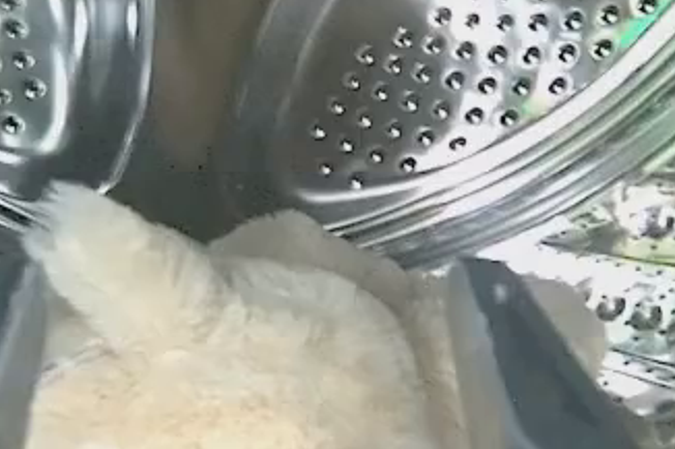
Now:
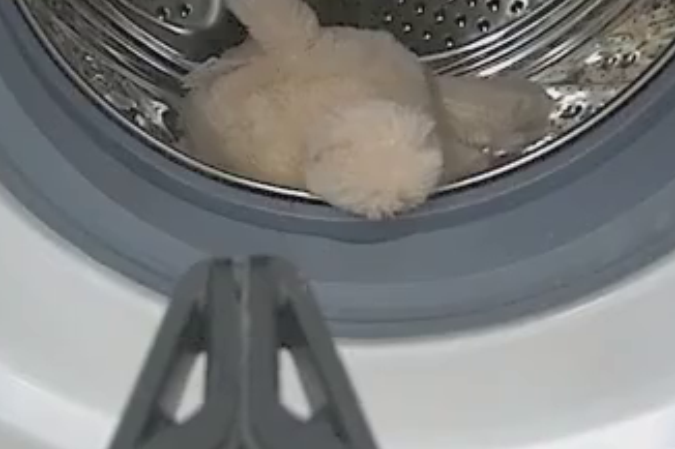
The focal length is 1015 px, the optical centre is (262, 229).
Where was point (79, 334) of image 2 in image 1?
out of view
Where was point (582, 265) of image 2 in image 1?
out of view
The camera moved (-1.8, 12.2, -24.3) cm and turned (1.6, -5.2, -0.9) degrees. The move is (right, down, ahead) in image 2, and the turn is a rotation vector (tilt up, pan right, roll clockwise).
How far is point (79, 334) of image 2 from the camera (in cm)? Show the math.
Same point in image 1: out of view, so can't triangulate
Estimated depth: about 42.5 cm
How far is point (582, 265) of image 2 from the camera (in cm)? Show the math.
Same point in image 1: out of view, so can't triangulate
Estimated depth: about 38.8 cm
